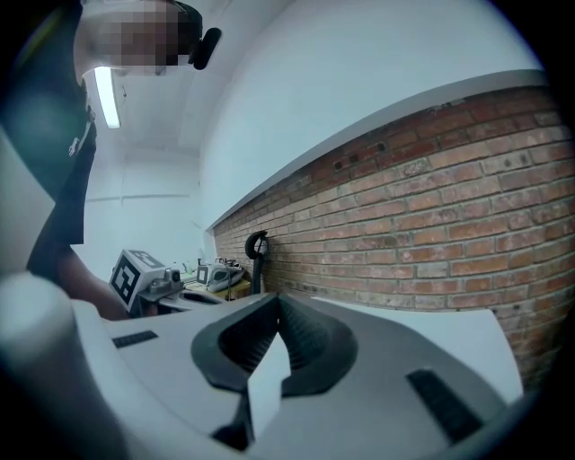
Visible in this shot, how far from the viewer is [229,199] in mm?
1125

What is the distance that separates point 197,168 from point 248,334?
2.98 m

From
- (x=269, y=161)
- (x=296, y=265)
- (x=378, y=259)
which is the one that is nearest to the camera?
(x=378, y=259)

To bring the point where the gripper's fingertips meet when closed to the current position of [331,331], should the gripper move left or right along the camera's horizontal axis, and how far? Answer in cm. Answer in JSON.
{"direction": "right", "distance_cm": 3.2}

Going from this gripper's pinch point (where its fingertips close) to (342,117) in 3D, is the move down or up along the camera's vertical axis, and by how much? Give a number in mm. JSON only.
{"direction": "up", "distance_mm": 436}

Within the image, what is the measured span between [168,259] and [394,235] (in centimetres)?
257.6

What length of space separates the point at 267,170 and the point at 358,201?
0.48 m

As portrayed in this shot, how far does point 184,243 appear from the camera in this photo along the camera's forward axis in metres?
1.93

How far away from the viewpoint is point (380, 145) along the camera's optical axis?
402 millimetres

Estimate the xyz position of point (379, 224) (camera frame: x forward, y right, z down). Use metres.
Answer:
(0.447, 0.360, -0.018)

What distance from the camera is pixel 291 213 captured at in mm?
794

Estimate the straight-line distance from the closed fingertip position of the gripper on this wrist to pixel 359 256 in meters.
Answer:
0.52

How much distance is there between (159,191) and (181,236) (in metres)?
0.86

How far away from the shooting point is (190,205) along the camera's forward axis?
2.09m

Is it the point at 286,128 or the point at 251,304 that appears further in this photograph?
the point at 286,128

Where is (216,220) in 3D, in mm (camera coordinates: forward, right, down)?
(1527, -809, -102)

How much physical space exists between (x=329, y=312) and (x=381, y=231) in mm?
502

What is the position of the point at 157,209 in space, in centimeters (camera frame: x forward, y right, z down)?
(170.8, -202.4, -31.1)

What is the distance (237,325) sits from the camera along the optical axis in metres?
0.07

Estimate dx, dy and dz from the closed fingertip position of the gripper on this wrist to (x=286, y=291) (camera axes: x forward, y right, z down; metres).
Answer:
(0.778, 0.024, 0.377)

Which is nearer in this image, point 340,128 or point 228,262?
point 340,128

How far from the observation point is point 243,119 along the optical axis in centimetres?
85.8

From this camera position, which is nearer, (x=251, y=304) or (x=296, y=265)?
(x=251, y=304)

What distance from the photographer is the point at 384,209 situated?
431 mm

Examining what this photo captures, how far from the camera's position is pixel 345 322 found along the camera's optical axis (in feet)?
0.20

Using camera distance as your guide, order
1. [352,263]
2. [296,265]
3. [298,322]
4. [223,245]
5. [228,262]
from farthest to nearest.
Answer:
[223,245]
[228,262]
[296,265]
[352,263]
[298,322]

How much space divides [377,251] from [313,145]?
0.48m
